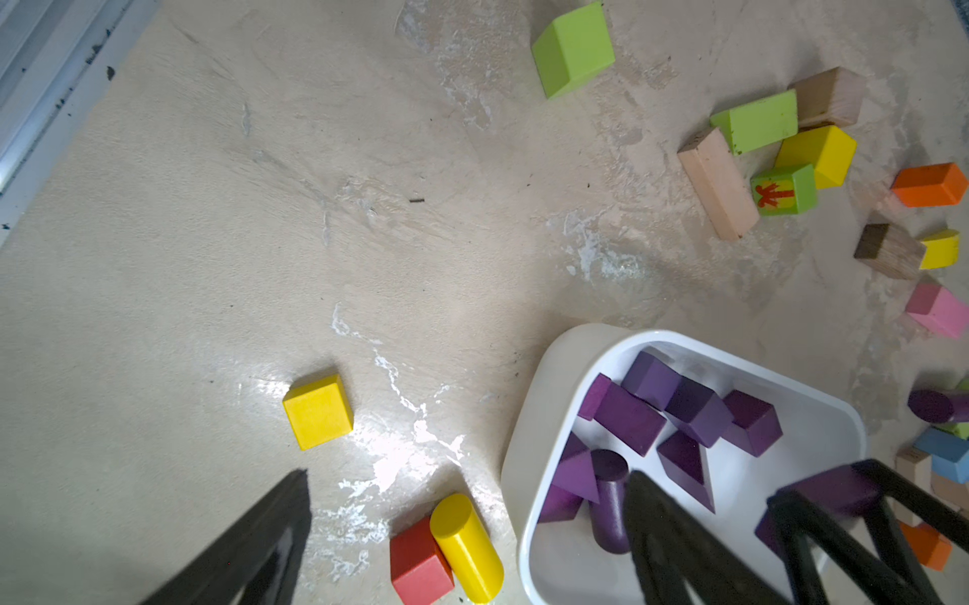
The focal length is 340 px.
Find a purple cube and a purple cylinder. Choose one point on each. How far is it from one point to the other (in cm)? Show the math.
Purple cube: pixel (752, 431), depth ≈ 24.7 cm
Purple cylinder: pixel (610, 467), depth ≈ 23.6 cm
Difference in the image plane ≈ 11.0 cm
Depth difference = 24.7 - 23.6 = 1.1 cm
Total distance = √(difference in the image plane² + depth difference²) = √(11.0² + 1.1²) = 11.1 cm
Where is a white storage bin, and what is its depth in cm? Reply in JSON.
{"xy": [570, 572], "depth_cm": 21.0}
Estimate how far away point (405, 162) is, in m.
0.192
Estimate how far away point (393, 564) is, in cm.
20.7
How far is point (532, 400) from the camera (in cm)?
21.5
